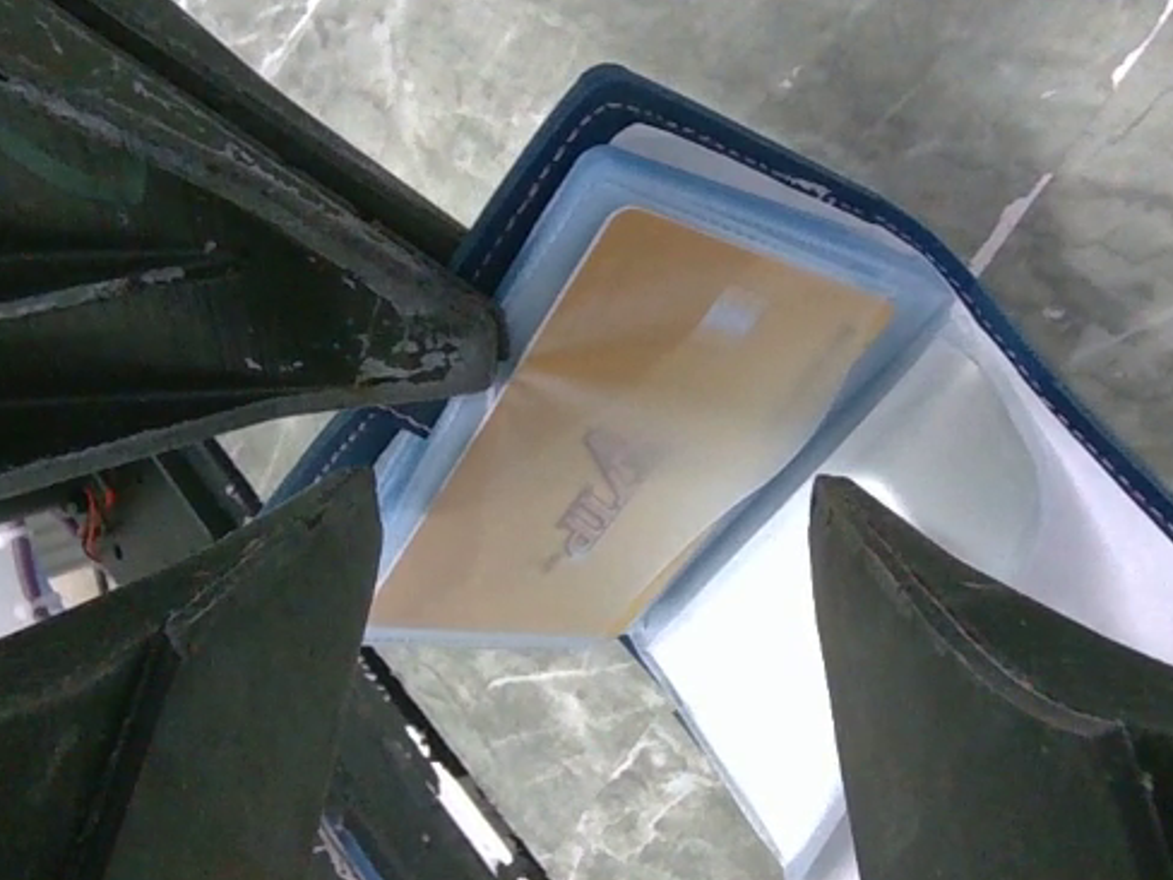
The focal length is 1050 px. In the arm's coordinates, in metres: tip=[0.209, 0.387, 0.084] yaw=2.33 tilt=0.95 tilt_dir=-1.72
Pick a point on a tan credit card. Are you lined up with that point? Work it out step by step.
Tan credit card: at (698, 345)
Where the gripper would land if it went straight down: (717, 451)
Error right in the picture ≈ 0.006 m
Error up in the picture ≈ 0.021 m
Picture right, in the arm's axes = (cos(yaw), sin(yaw)) = (cos(2.33), sin(2.33)) = (-0.688, 0.725)
Picture up, in the arm's axes = (-sin(yaw), cos(yaw)) = (-0.725, -0.688)
Move = error right * picture right + error up * picture up = 0.006 * (-0.688, 0.725) + 0.021 * (-0.725, -0.688) = (-0.019, -0.010) m
New position = tip + move = (0.209, 0.387) + (-0.019, -0.010) = (0.190, 0.377) m
Length of the move = sqrt((-0.019)^2 + (-0.010)^2) = 0.021 m
Lined up (within 0.02 m)? 0.021 >= 0.02, so no
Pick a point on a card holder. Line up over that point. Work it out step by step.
Card holder: at (953, 429)
Where the gripper would land if it went straight down: (717, 451)
Error right in the picture ≈ 0.029 m
Error up in the picture ≈ 0.004 m
Picture right, in the arm's axes = (cos(yaw), sin(yaw)) = (cos(2.33), sin(2.33)) = (-0.688, 0.725)
Picture up, in the arm's axes = (-sin(yaw), cos(yaw)) = (-0.725, -0.688)
Move = error right * picture right + error up * picture up = 0.029 * (-0.688, 0.725) + 0.004 * (-0.725, -0.688) = (-0.023, 0.018) m
New position = tip + move = (0.209, 0.387) + (-0.023, 0.018) = (0.186, 0.405) m
Length of the move = sqrt((-0.023)^2 + 0.018^2) = 0.029 m
Lined up before the move (within 0.02 m)? 0.029 >= 0.02, so no
